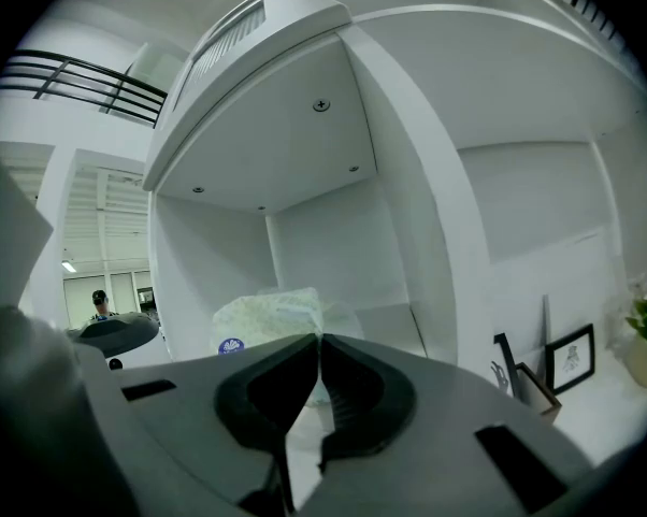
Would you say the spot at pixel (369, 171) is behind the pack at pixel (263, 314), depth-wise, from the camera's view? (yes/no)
yes
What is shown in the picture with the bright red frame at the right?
The frame is black, not red; it holds a small dark drawing.
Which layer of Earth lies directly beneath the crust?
The mantle
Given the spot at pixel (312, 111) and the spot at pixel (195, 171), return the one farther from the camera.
the spot at pixel (195, 171)
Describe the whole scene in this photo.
A gripper with black fingers points into a white cabinet or shelf compartment, where a pale, crinkly plastic package with a blue round mark is lying. To the right, framed pictures and a plant sit on a white surface. At the left, a person in a dark cap is visible in the background, below an upper level with a black railing.
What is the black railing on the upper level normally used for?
Keeping people from falling
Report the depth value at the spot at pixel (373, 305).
28.2 cm
